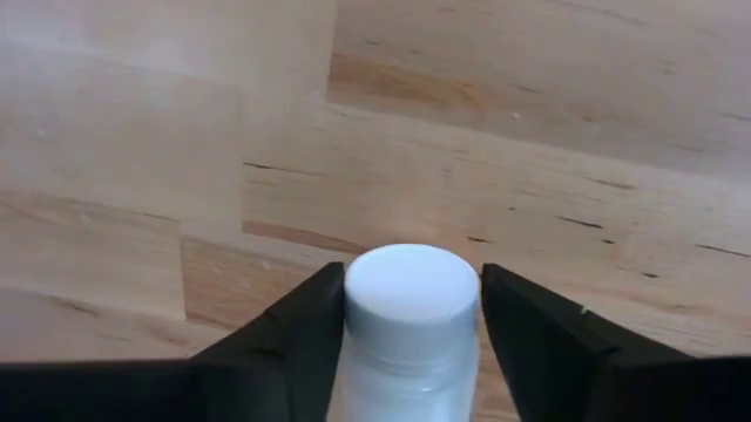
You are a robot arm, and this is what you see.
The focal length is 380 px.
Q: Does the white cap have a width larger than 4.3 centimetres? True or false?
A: False
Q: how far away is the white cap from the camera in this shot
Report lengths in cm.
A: 9.8 centimetres
